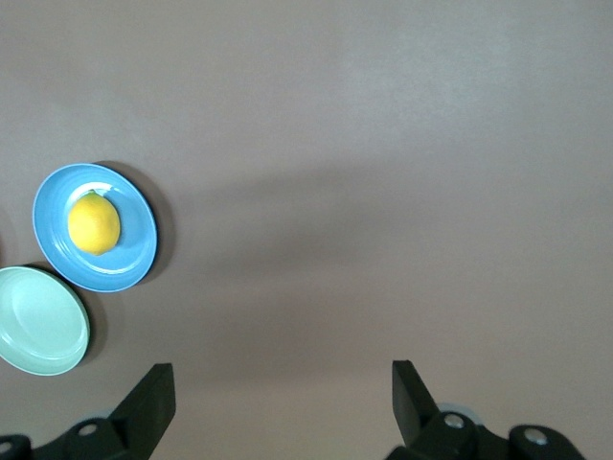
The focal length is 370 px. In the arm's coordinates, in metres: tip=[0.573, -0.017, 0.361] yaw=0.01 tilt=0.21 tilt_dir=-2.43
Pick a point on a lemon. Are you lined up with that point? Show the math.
Lemon: pixel (94, 227)
Going straight down, the gripper lands at: (341, 209)
Error right in the picture ≈ -0.333 m
Error up in the picture ≈ -0.020 m
Picture right, in the arm's axes = (cos(yaw), sin(yaw)) = (cos(0.01), sin(0.01)) = (1.000, 0.010)
Picture up, in the arm's axes = (-sin(yaw), cos(yaw)) = (-0.010, 1.000)
Move = error right * picture right + error up * picture up = -0.333 * (1.000, 0.010) + (-0.020) * (-0.010, 1.000) = (-0.333, -0.023) m
Goal = tip + move = (0.573, -0.017) + (-0.333, -0.023) = (0.240, -0.040) m
Length of the move = sqrt((-0.333)^2 + (-0.023)^2) = 0.334 m
Lined up (within 0.02 m)? 0.334 >= 0.02, so no
